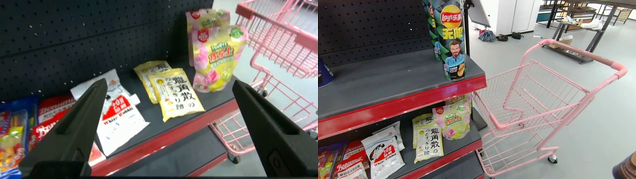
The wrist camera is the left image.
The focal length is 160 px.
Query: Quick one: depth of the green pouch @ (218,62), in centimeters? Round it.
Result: roughly 50 cm
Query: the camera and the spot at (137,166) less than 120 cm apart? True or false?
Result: true
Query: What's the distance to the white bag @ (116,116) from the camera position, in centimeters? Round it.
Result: roughly 45 cm
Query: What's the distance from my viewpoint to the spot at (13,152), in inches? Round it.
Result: roughly 15 in
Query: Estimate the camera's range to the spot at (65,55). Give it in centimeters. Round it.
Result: roughly 49 cm
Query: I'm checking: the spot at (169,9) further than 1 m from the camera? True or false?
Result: false
